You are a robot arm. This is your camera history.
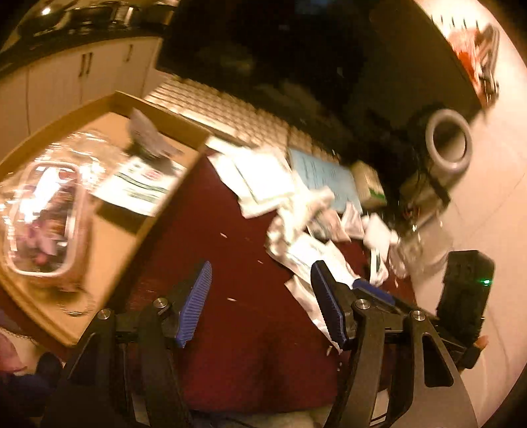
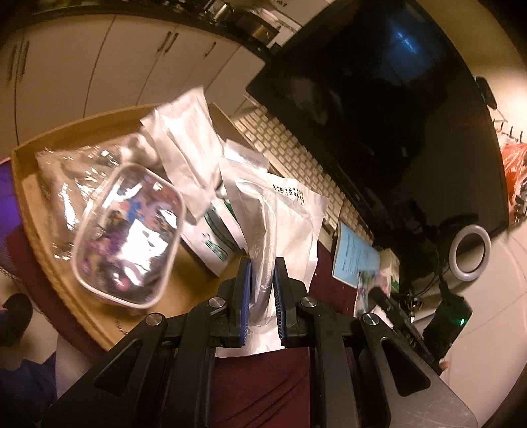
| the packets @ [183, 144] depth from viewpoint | 5.9 inches |
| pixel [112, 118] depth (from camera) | 5.9 inches |
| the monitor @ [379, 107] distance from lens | 12.2 inches |
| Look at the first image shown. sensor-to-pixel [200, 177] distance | 10.0 inches |
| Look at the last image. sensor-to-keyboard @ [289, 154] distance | 15.0 inches |
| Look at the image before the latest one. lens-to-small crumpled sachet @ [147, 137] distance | 7.4 inches |
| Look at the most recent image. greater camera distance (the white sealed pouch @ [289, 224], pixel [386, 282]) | Pixel [386, 282] |
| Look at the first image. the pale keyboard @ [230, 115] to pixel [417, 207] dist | 19.2 inches |
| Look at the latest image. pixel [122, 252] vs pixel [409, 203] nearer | Pixel [122, 252] |
